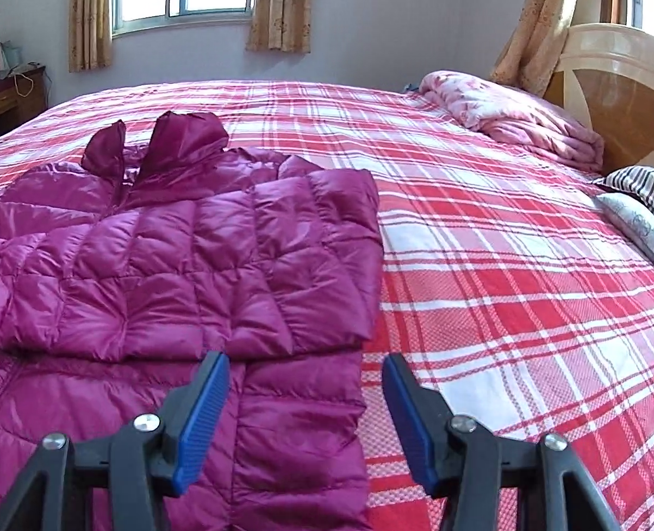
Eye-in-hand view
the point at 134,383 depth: 5 inches
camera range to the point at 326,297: 7 inches
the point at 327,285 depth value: 7 inches
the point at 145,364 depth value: 6 inches
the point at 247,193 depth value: 10 inches
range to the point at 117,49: 60 inches
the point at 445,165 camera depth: 19 inches
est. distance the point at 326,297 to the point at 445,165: 16 inches
